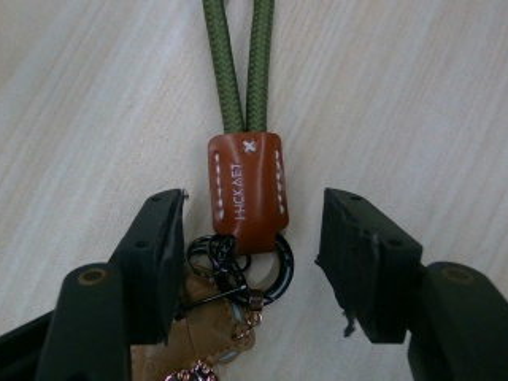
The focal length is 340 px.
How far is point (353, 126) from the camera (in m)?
0.120
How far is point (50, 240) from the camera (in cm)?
11.8
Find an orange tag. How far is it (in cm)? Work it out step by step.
Pixel: (246, 181)
Edge pixels: (243, 132), (253, 252)
Apparent size = sqrt((253 - 243)**2 + (252 - 132)**2) = 120 px
Real size ~ 3.8 cm
Distance = focal length * real size / apparent size = 340 * 3.8 / 120 = 10.8 cm
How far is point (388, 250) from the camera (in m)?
0.067
